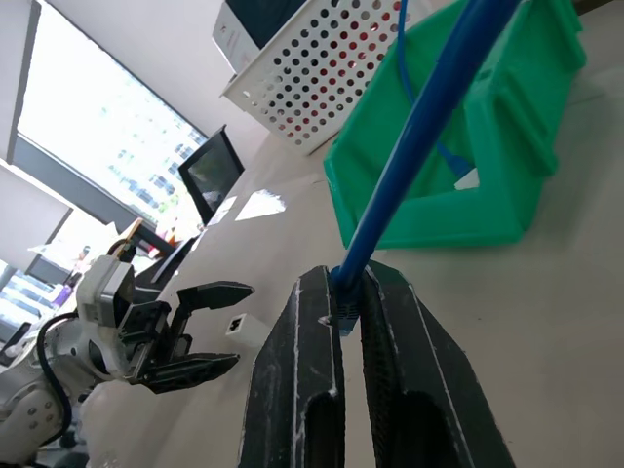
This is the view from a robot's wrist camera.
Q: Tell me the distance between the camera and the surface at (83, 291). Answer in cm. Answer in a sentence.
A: The distance from the camera to the surface at (83, 291) is 28.6 cm.
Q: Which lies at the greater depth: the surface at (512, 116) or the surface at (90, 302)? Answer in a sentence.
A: As for the surface at (512, 116) and the surface at (90, 302), the farther away is the surface at (90, 302).
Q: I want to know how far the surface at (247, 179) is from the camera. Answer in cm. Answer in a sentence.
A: From the viewpoint of this photo, the surface at (247, 179) is 71.5 cm away.
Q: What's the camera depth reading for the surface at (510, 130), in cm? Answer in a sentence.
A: In this image, the depth of the surface at (510, 130) is roughly 18.1 cm.
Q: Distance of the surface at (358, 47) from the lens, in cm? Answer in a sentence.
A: The image puts the surface at (358, 47) at a depth of 41.8 cm.
